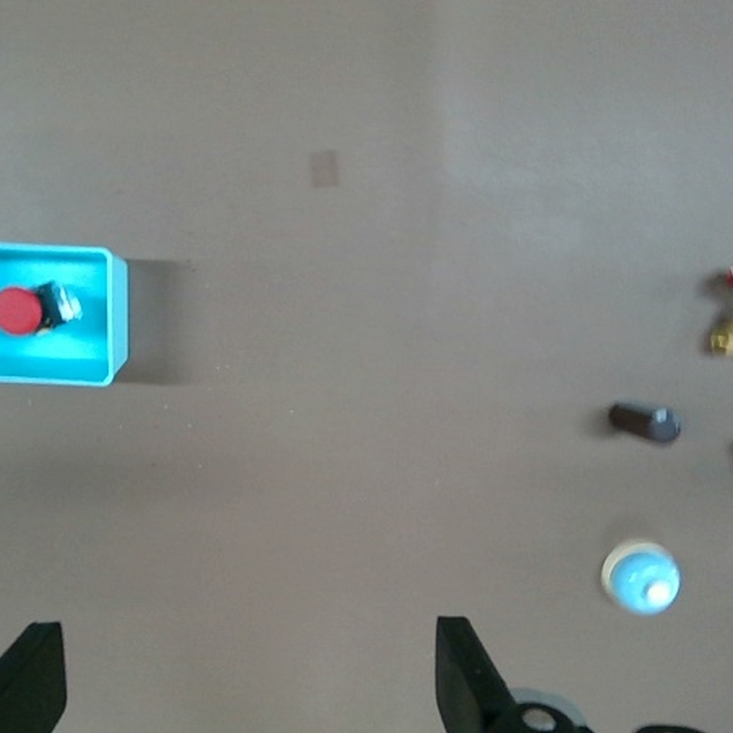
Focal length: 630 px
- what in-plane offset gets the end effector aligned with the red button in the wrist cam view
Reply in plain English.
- Needs 0.204 m left and 0.102 m up to point at the red button.
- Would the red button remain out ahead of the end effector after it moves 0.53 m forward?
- No.
